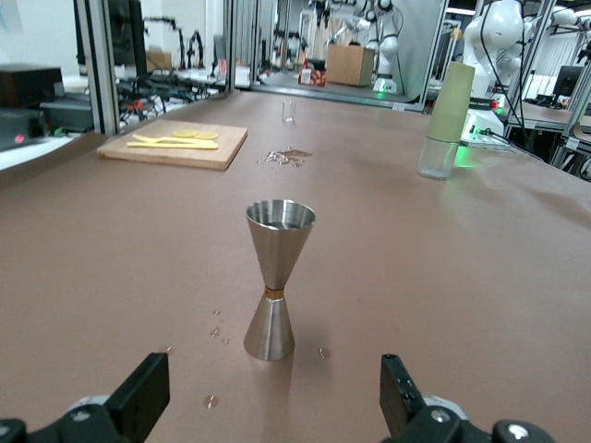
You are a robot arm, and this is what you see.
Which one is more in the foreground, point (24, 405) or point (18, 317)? point (24, 405)
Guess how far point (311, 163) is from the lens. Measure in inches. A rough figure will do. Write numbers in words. thirty-one inches
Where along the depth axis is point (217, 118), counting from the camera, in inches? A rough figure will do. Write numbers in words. forty-five inches
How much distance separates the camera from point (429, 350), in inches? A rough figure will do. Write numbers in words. twelve inches
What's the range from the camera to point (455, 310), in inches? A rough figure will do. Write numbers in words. fourteen inches
